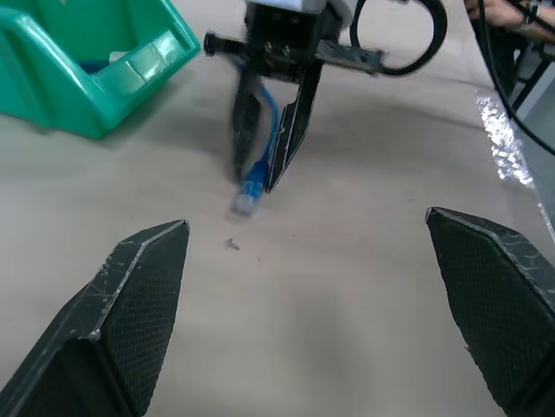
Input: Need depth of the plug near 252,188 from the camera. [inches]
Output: Around 7.5 in.
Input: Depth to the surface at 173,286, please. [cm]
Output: Its depth is about 8.7 cm.
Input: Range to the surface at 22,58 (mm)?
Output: It's 190 mm away.
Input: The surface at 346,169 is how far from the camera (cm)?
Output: The depth is 21.2 cm.
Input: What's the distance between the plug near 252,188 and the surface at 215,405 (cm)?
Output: Best guess: 11.2 cm.
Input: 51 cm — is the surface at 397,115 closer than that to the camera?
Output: yes
